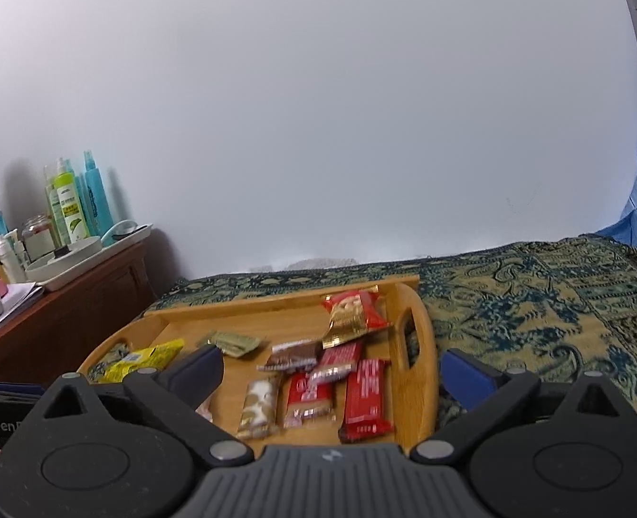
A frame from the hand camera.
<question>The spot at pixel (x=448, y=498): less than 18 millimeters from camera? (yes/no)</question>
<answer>No.</answer>
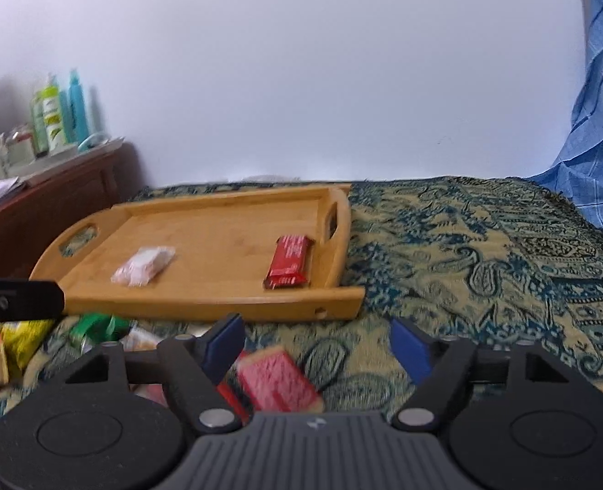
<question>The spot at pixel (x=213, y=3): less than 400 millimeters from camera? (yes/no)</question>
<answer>No.</answer>
